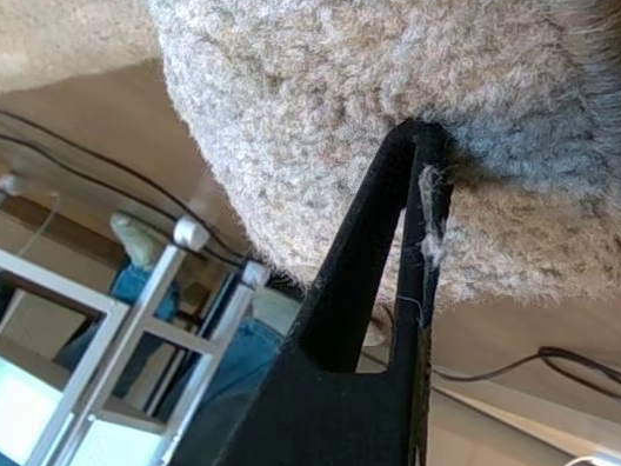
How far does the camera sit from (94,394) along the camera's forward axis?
1.294 meters

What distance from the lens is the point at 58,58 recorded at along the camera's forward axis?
2.140ft

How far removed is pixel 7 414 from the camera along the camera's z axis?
1.606 meters

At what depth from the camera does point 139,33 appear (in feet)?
1.601

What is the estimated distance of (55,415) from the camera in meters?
1.283

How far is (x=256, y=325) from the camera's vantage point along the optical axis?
1618 millimetres

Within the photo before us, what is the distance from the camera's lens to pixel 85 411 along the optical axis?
4.230 ft
